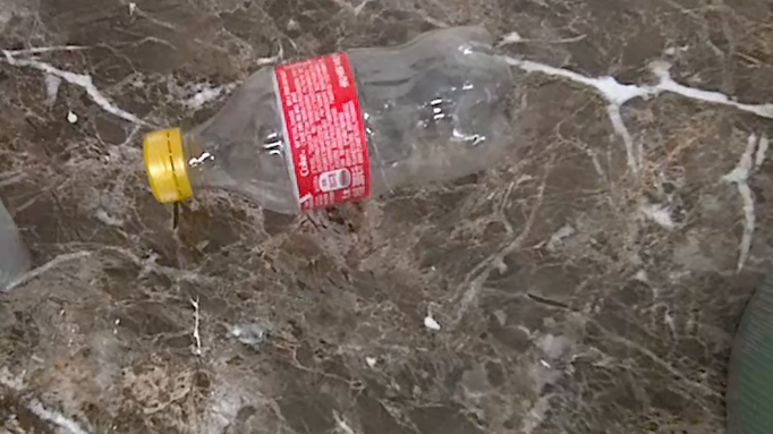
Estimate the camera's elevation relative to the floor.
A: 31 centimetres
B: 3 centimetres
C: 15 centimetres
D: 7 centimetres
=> A
